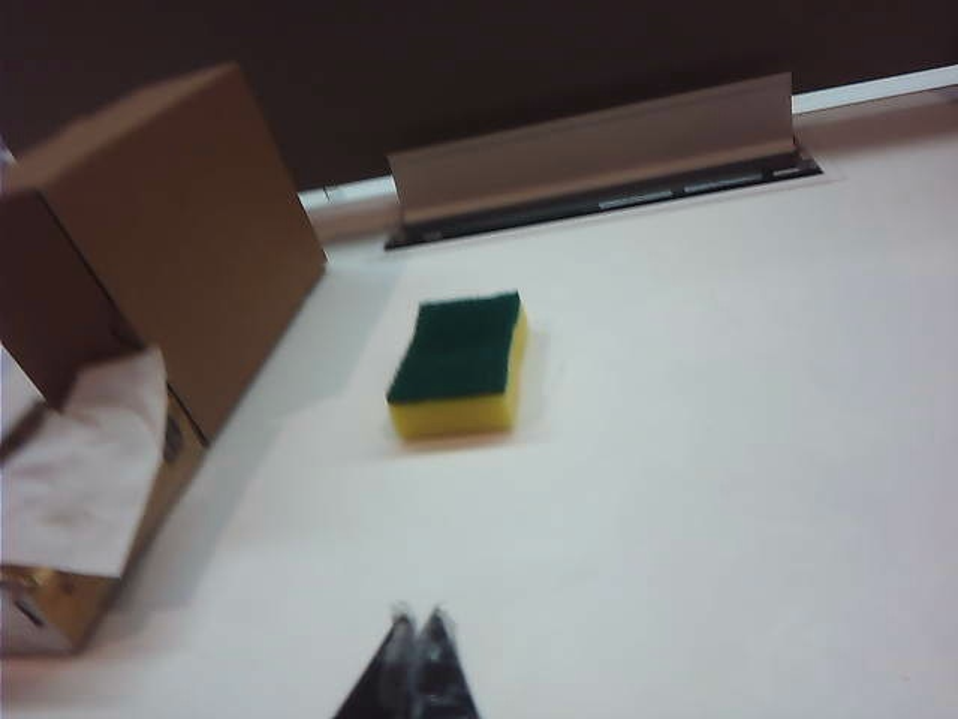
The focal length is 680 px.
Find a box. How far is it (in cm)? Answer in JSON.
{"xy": [154, 223], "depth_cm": 41.3}
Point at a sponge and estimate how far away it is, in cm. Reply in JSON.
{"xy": [457, 378], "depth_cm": 38.7}
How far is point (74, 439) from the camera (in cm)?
36.0
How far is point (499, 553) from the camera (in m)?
0.314
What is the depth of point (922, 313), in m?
0.381
